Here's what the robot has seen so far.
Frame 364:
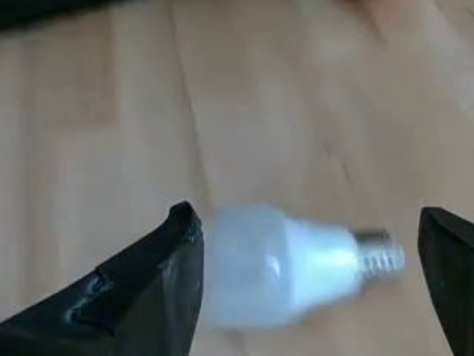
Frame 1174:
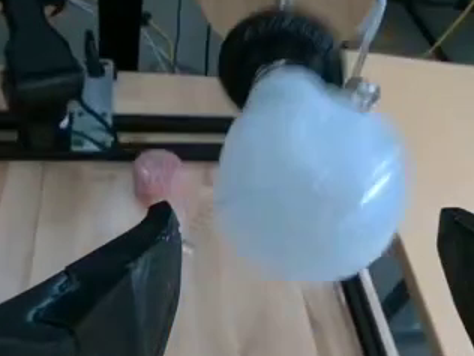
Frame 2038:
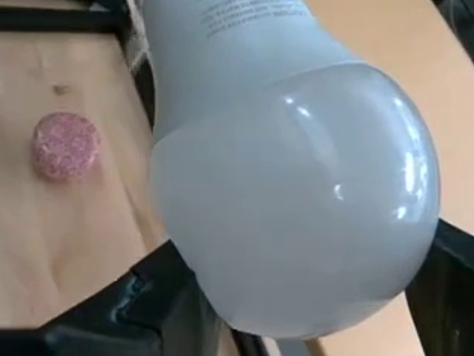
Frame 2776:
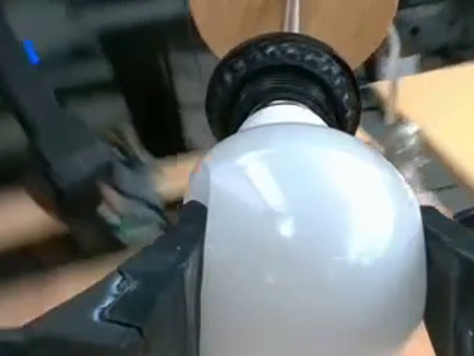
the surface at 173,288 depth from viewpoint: 73 millimetres
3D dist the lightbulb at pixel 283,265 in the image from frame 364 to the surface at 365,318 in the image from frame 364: 55 millimetres
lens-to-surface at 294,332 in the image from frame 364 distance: 228 millimetres
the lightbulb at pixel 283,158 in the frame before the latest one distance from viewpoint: 77 millimetres
